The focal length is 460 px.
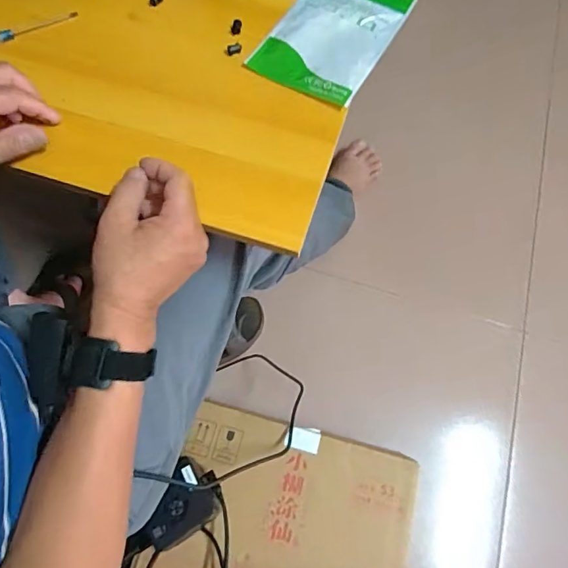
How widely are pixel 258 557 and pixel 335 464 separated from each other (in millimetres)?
140

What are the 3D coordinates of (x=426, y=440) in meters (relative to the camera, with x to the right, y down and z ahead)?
(0.394, 0.432, 1.298)

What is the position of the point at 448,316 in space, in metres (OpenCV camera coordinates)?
(0.485, 0.092, 1.374)

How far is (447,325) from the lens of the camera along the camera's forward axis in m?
1.364

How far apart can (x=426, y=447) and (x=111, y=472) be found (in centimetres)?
114.5

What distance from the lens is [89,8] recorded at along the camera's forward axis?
506 millimetres

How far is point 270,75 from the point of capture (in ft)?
1.561

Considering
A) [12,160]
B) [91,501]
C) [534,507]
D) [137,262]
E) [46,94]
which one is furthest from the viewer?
[534,507]

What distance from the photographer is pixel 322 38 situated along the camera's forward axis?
1.624 ft

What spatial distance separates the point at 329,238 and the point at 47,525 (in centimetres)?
50.9

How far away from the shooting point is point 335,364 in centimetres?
125.3

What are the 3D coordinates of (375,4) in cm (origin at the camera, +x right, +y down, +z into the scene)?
(9.8, -30.1, 49.3)

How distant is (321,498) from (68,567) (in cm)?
35.0

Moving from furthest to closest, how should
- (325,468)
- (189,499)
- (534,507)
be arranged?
(534,507), (325,468), (189,499)

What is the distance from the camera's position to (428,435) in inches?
51.11

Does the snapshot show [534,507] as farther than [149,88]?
Yes

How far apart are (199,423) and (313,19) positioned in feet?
1.656

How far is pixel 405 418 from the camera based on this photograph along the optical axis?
129.8cm

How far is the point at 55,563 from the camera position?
29.7cm

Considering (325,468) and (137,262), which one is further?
(325,468)

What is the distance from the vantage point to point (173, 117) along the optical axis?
459 millimetres

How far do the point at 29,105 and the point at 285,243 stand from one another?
0.873ft

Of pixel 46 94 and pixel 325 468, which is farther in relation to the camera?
pixel 325 468
